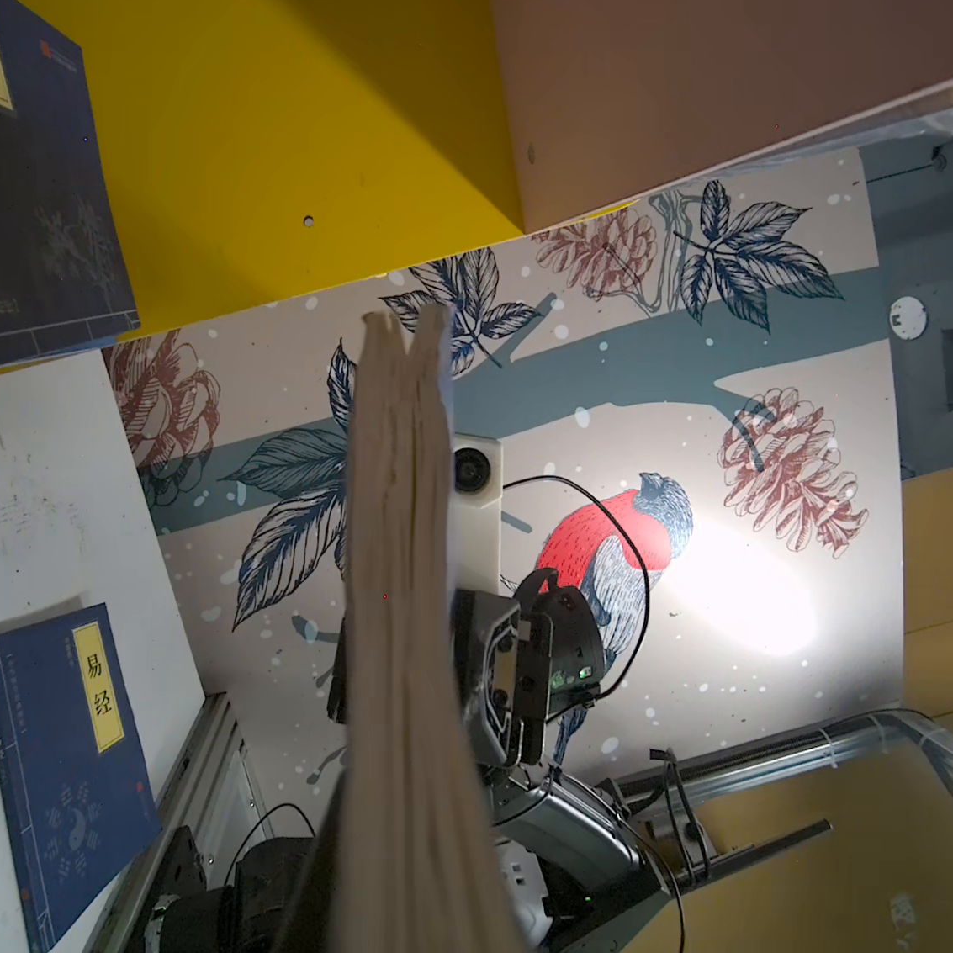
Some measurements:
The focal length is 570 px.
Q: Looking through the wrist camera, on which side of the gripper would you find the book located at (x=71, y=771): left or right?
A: left
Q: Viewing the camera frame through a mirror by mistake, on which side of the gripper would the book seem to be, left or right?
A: right
